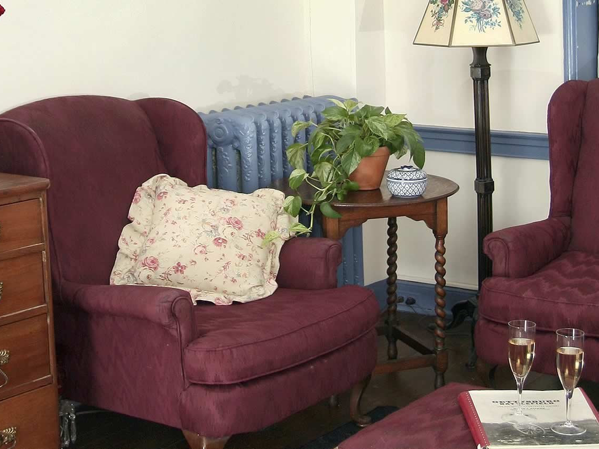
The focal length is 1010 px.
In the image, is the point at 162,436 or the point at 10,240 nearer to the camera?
the point at 10,240

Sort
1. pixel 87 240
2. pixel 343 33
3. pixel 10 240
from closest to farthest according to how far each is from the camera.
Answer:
pixel 10 240 → pixel 87 240 → pixel 343 33

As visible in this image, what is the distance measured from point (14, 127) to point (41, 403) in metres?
0.75

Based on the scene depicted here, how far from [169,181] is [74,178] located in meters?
0.31

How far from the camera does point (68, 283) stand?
8.97 feet

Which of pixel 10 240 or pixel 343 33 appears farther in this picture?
pixel 343 33

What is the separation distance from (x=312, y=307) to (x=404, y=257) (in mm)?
1611

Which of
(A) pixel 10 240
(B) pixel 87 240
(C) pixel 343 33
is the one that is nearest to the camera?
(A) pixel 10 240

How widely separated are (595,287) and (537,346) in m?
0.25

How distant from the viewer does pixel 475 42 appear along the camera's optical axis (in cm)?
328

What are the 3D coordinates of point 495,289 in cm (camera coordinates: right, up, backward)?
(58, -19, -300)

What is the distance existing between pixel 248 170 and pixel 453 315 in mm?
1071

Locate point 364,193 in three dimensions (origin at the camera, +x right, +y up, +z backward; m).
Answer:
(0.21, 0.10, -3.24)

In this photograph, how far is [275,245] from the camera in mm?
3017

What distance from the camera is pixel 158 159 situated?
10.3ft

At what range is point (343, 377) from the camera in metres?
2.80

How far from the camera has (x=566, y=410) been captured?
2.02 m

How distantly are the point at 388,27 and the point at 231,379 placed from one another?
2.11 m

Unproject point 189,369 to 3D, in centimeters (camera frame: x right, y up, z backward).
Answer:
(-27, -36, -249)

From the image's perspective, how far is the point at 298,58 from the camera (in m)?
4.09

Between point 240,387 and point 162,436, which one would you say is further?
point 162,436

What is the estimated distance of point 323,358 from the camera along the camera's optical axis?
107 inches

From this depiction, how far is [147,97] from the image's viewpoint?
3404 mm
